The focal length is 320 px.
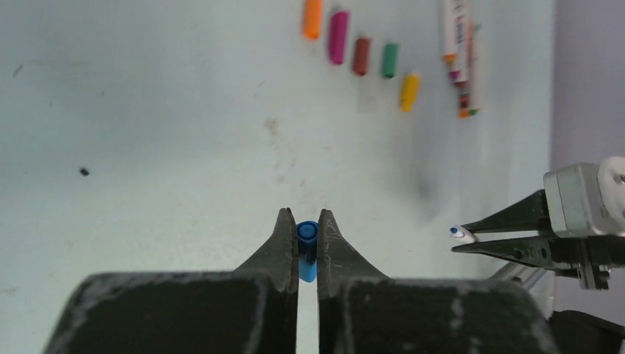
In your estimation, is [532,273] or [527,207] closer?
[527,207]

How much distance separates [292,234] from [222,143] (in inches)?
4.92

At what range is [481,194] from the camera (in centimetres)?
44.9

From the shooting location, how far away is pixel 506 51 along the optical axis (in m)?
0.459

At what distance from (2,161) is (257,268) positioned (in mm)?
151

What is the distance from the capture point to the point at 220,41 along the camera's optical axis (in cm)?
20.4

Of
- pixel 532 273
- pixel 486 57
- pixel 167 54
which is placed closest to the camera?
pixel 167 54

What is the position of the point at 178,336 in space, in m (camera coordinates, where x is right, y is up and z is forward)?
(-0.013, -0.015, 0.031)

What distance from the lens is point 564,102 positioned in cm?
60.9

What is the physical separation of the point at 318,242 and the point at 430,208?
0.987 feet

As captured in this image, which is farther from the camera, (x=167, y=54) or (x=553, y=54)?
(x=553, y=54)

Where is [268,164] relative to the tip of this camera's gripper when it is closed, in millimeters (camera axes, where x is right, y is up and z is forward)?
(-32, 28, 85)

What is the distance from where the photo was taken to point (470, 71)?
0.391 meters

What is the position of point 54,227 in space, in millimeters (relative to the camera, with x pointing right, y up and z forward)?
(-133, -26, 161)

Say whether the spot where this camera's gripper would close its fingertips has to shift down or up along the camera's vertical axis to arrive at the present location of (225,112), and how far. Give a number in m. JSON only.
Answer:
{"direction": "up", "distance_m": 0.061}

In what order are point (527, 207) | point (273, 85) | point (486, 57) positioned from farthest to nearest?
point (486, 57) → point (527, 207) → point (273, 85)

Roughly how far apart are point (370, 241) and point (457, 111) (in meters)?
0.203

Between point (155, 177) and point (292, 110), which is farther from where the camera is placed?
point (292, 110)

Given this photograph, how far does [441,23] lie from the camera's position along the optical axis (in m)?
0.352

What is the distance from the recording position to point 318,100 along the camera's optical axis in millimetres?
256

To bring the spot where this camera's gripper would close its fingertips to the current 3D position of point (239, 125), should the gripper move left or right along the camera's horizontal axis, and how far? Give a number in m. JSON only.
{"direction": "left", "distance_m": 0.049}

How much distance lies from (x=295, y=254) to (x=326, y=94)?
0.192 meters

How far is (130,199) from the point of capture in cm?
18.1

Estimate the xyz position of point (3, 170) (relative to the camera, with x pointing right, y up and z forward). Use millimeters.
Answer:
(-146, 3, 148)

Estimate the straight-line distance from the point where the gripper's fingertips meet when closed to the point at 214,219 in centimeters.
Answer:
9.1

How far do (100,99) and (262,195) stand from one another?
11.4 centimetres

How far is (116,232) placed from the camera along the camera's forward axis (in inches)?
7.01
